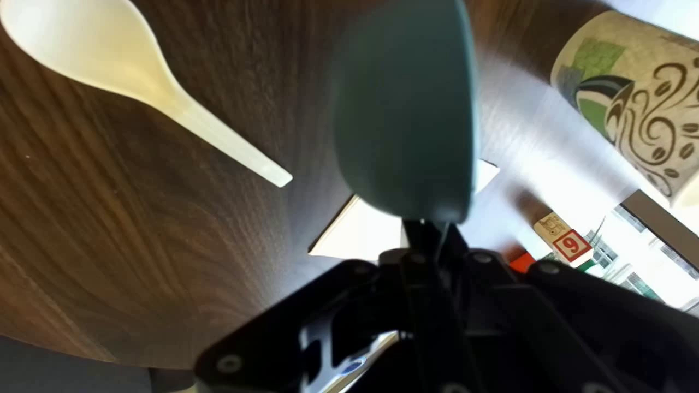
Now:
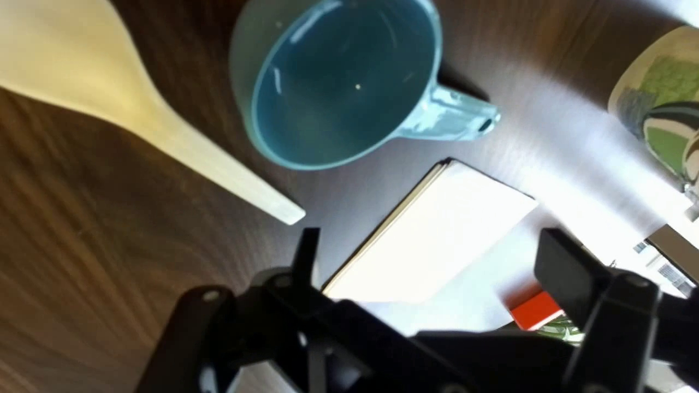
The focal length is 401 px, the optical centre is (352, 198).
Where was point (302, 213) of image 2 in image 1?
[290, 177]
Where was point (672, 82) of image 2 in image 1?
[595, 59]
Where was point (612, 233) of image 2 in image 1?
[580, 200]
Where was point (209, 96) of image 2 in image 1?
[212, 81]
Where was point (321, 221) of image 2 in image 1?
[306, 184]
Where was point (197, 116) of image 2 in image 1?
[203, 97]
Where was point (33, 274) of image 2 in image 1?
[79, 225]
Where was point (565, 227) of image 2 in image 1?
[534, 192]
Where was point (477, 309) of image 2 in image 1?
hidden
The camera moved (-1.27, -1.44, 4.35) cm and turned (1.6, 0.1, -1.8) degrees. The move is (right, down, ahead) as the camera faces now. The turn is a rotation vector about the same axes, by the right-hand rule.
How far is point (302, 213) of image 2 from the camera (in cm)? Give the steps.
Same point in image 1: (290, 177)
Lens distortion: small
With the camera's turn undone = (290, 177) rotated by (-1.6, -0.1, 1.8) degrees = (290, 186)
Disparity in y = 186 - 213 = -27 px
Pixels from centre = 186 - 198 = -12 px
Depth = (focal length * move down - pixels from centre * move ahead) / disparity = (401 * (-1.44) - (-12) * 4.35) / (-27) = (-577.44 - (-52.2)) / (-27) = -525.24 / (-27) = 19.5 cm
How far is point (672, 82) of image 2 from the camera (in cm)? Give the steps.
Same point in image 1: (595, 59)
Lens distortion: small
With the camera's turn undone = (595, 59) rotated by (-1.6, -0.1, 1.8) degrees = (596, 79)
Disparity in x = 596 - 672 = -76 px
Pixels from centre = 596 - 352 = 244 px
Depth = (focal length * move right - pixels from centre * move ahead) / disparity = (401 * (-1.27) - 244 * 4.35) / (-76) = (-509.27 - 1061.4) / (-76) = -1570.67 / (-76) = 20.7 cm
